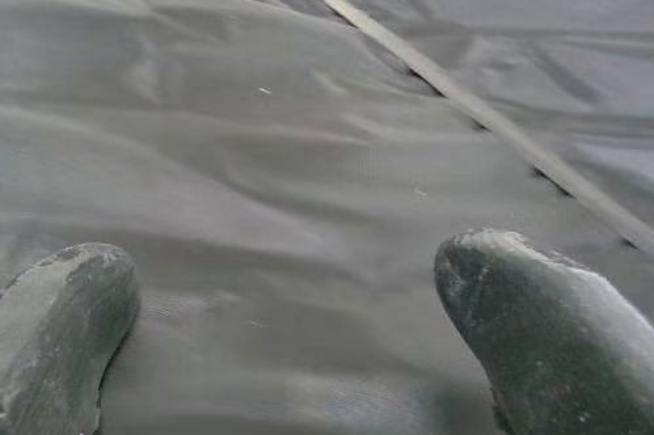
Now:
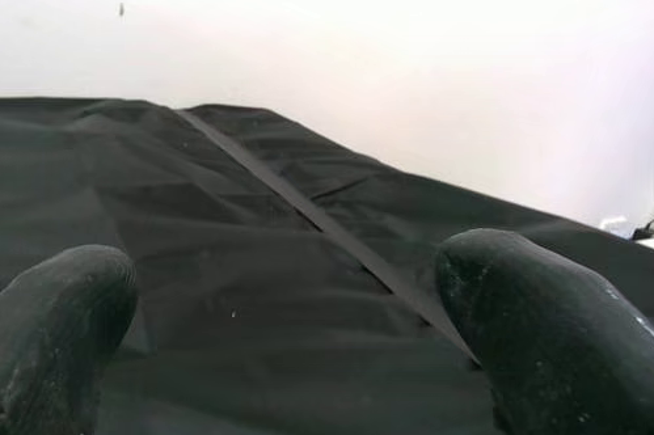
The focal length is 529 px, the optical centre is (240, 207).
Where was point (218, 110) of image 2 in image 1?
out of view
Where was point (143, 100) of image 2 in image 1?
out of view
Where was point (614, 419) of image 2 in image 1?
on the gripper
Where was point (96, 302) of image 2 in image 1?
on the gripper
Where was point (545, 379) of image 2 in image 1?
on the gripper
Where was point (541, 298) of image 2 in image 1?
on the gripper
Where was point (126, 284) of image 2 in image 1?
on the gripper
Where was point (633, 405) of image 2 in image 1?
on the gripper
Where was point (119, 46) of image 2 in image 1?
out of view
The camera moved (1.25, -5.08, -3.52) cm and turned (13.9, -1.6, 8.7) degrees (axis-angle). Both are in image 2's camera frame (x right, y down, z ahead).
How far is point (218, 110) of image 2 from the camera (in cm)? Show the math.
Match in image 1: out of view, so can't triangulate
Estimated depth ≈ 65.2 cm
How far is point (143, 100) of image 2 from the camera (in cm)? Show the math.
Match in image 1: out of view, so can't triangulate
Estimated depth ≈ 63.5 cm
